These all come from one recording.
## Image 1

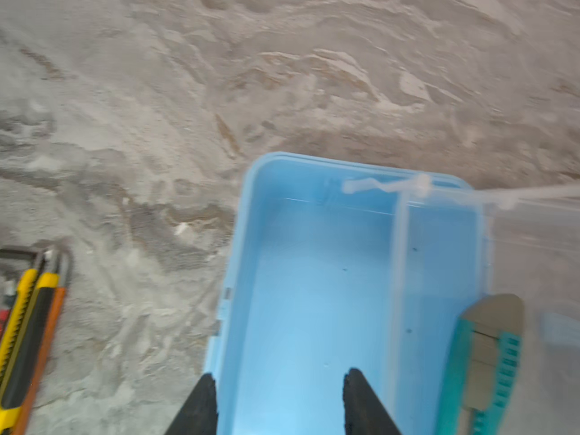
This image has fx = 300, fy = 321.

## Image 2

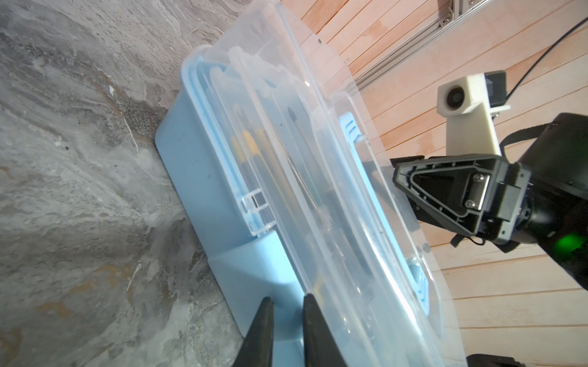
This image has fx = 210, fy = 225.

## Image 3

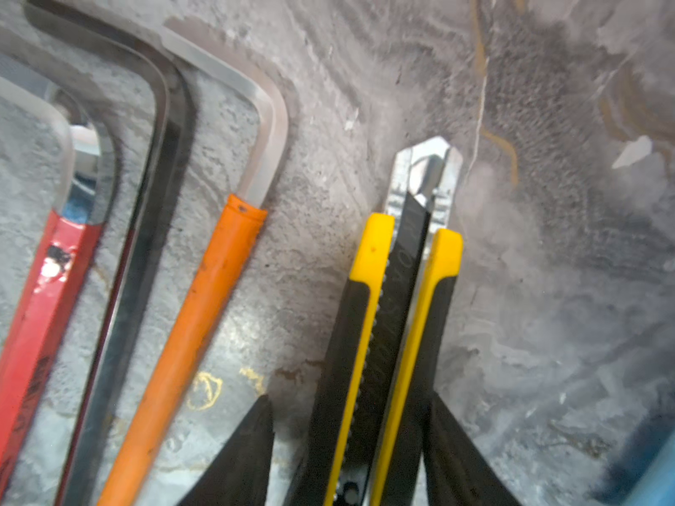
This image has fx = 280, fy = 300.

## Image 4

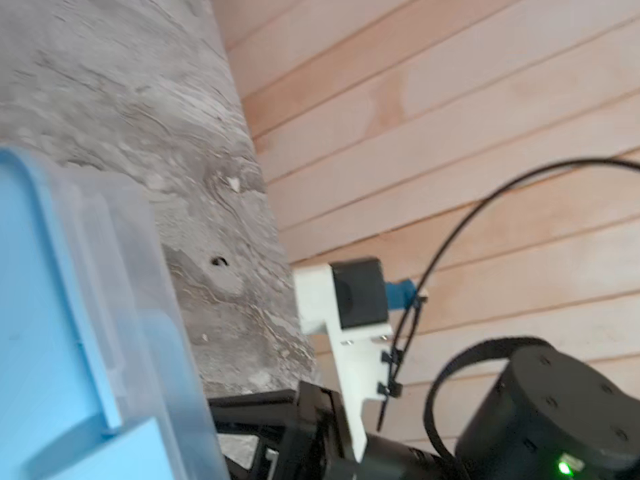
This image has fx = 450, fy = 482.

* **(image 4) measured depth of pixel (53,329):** 15.4 centimetres
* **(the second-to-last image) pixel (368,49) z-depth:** 8.1 centimetres
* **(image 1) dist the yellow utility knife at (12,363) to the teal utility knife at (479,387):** 33.0 centimetres
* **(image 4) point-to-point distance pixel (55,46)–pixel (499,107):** 46.9 centimetres
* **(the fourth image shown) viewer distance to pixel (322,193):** 66.5 centimetres
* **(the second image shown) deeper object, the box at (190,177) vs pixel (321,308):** the box at (190,177)
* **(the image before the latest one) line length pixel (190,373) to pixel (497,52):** 13.0 centimetres
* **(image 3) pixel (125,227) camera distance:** 9.0 centimetres
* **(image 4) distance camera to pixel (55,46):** 37.4 centimetres
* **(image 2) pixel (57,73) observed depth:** 13.2 centimetres
